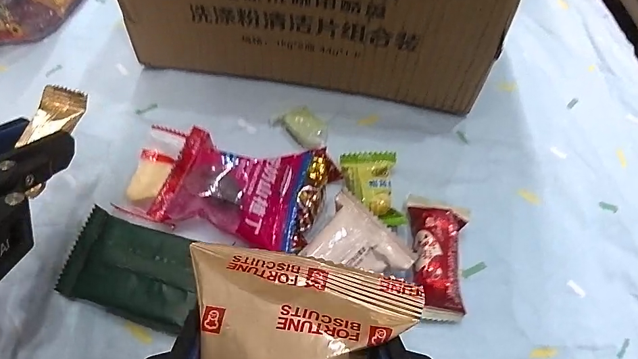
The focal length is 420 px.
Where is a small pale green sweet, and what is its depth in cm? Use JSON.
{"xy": [305, 124], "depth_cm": 24.2}
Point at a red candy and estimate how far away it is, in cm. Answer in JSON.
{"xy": [436, 259], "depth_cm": 19.0}
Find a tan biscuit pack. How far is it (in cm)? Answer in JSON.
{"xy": [291, 351], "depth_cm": 9.6}
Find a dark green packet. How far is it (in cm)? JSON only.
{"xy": [129, 276], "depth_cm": 20.1}
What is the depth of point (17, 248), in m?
0.11
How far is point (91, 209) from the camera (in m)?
0.23
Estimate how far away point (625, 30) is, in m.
0.90
